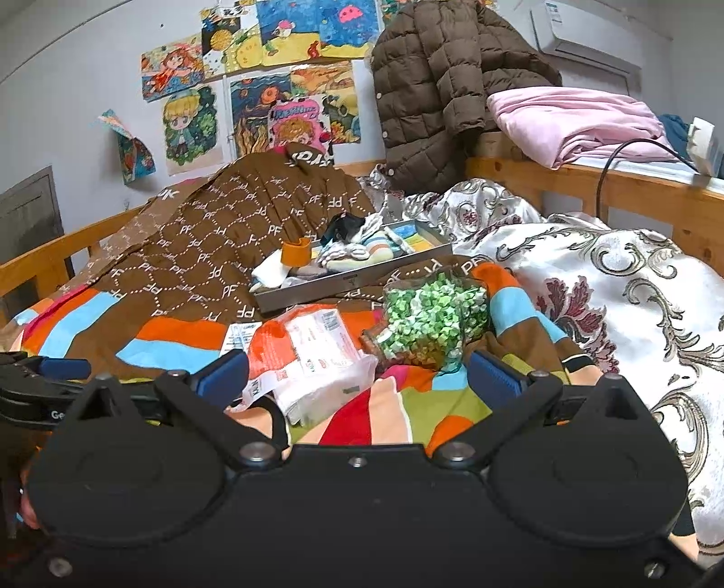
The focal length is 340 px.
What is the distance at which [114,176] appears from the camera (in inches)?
53.08

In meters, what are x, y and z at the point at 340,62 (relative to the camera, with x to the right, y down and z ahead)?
(-0.137, -1.154, 1.424)

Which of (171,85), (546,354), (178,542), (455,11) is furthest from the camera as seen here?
(171,85)

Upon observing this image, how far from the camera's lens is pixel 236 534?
3.8cm

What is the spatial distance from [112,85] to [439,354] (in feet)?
6.677

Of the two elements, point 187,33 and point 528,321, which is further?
point 187,33

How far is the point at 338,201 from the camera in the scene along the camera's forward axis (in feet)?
3.196

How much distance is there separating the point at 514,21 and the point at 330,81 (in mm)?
1163

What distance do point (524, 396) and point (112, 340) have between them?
1.948ft

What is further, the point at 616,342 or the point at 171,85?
the point at 171,85

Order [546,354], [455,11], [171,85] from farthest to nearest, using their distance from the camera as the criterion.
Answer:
[171,85]
[455,11]
[546,354]

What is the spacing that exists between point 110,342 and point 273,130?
1354 mm

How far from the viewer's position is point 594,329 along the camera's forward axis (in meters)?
0.304

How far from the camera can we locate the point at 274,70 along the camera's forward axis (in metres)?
1.371

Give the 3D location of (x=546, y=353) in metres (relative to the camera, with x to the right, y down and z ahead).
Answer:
(0.162, 0.058, 0.269)

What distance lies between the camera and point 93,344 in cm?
40.0

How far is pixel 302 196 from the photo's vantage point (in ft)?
3.210

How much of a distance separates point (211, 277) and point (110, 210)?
129.8 cm

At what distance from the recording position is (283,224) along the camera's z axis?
34.71 inches

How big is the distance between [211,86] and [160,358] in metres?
1.502

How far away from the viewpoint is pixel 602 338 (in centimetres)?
28.8

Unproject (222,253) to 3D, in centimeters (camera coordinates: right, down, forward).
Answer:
(-36.6, -9.2, 79.2)

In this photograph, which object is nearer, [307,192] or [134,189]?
[307,192]
